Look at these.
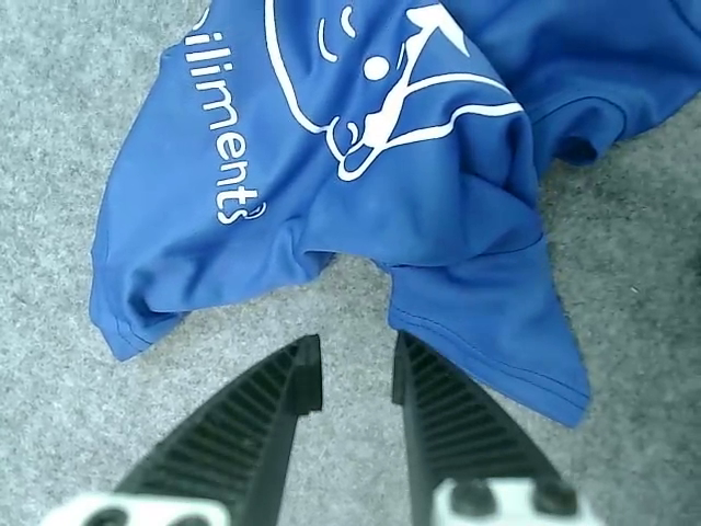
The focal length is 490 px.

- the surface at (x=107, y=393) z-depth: 268 millimetres
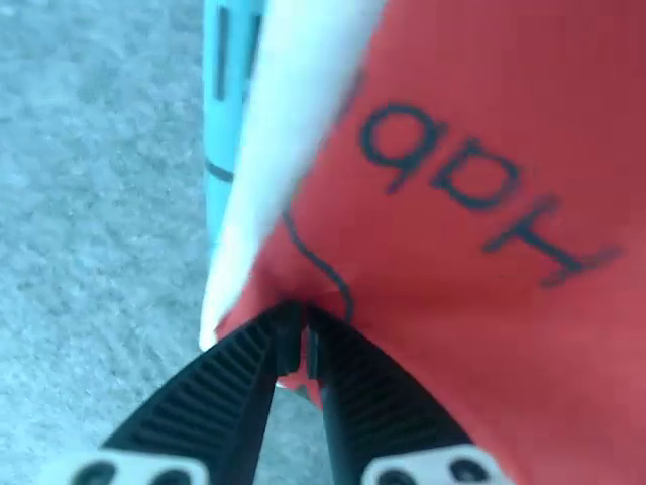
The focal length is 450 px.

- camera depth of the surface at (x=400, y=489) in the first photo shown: 254 millimetres
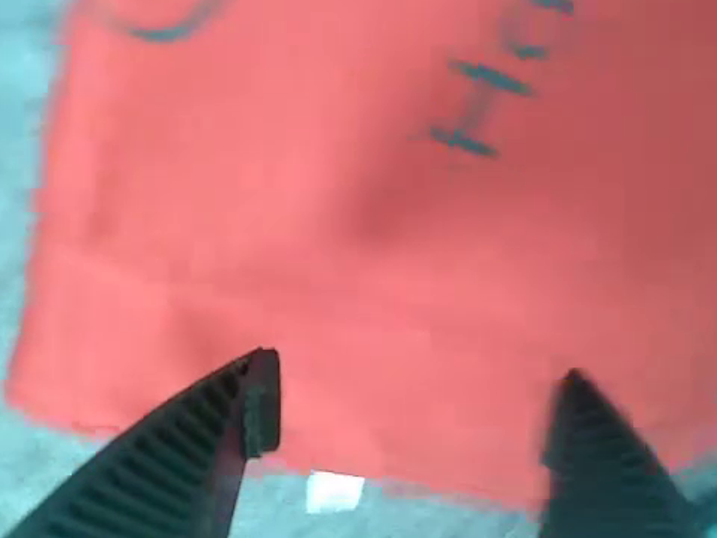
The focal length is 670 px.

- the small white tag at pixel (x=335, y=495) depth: 205 millimetres
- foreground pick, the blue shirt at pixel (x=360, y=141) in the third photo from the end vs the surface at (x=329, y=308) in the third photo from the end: the blue shirt at pixel (x=360, y=141) in the third photo from the end
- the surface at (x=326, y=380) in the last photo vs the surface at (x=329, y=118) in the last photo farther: the surface at (x=326, y=380) in the last photo
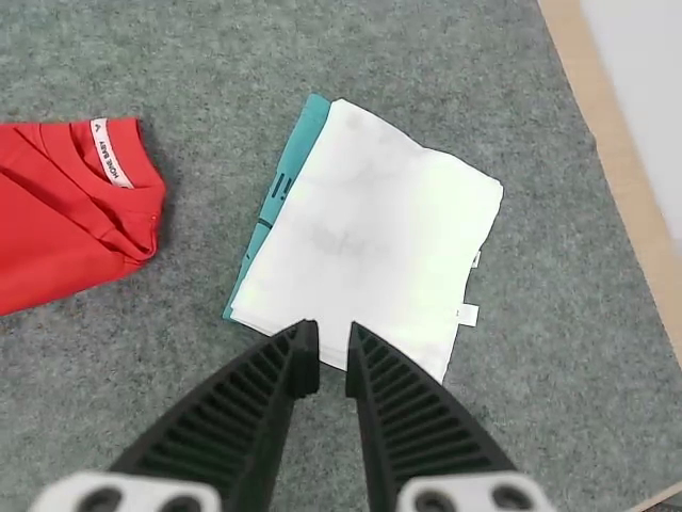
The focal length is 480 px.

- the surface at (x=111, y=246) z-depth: 288 millimetres
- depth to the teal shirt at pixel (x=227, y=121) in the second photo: 97 millimetres
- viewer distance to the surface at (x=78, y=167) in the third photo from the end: 130 millimetres
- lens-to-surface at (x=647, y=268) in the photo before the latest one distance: 175 millimetres
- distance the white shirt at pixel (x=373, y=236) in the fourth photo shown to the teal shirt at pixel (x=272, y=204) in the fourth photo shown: 72 millimetres
